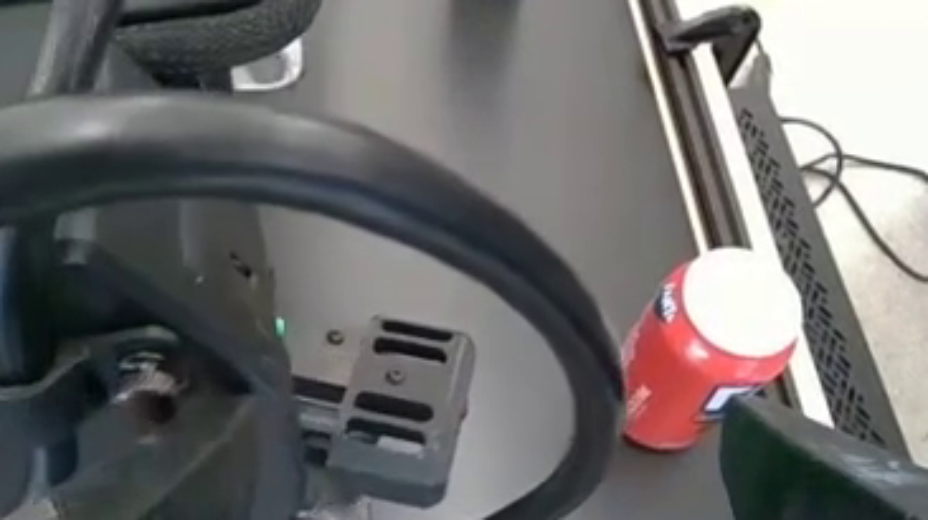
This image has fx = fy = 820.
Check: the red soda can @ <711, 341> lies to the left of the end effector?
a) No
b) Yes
a
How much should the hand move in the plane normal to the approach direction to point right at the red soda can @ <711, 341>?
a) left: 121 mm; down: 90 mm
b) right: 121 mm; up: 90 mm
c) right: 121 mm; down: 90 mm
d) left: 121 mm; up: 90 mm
c
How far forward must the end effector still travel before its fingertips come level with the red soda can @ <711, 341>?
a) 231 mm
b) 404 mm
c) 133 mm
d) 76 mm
a
